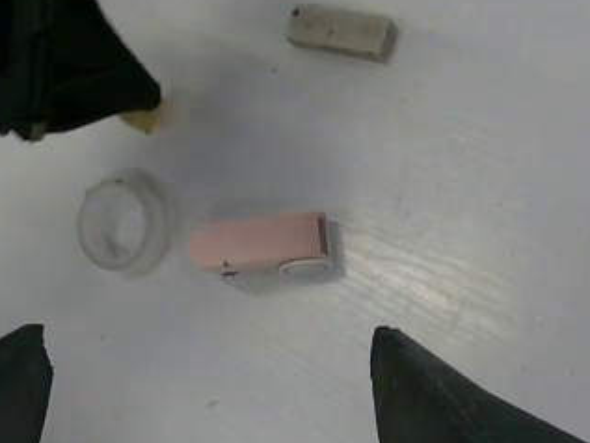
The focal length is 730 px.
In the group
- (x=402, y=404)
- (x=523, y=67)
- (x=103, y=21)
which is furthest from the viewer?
(x=523, y=67)

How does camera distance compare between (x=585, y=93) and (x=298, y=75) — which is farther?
(x=298, y=75)

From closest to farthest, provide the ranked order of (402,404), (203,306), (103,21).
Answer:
(402,404) < (103,21) < (203,306)

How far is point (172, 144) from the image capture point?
1.342 ft

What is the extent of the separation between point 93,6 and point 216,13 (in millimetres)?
111

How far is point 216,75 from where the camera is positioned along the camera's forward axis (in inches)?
16.13

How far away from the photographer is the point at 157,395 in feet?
1.234

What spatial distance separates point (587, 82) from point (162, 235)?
0.731 feet

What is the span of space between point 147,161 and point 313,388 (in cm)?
16.0

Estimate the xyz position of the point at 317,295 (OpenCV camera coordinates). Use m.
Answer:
(0.010, 0.036, 0.360)

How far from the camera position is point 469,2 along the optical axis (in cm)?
37.0

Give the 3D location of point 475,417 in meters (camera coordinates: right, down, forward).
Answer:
(0.023, 0.026, 0.097)

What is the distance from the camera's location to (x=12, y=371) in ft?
0.397

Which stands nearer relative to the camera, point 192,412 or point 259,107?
point 192,412

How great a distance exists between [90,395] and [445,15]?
272 mm

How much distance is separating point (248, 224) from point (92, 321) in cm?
12.0

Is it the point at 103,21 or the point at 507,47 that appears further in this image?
the point at 507,47

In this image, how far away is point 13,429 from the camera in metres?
0.122

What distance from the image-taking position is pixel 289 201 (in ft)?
1.238

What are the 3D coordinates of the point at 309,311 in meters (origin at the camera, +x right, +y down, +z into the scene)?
(0.007, 0.044, 0.359)

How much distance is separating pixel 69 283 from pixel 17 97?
0.142 m

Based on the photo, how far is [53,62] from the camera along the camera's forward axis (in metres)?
0.310

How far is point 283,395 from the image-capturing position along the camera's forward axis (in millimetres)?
354
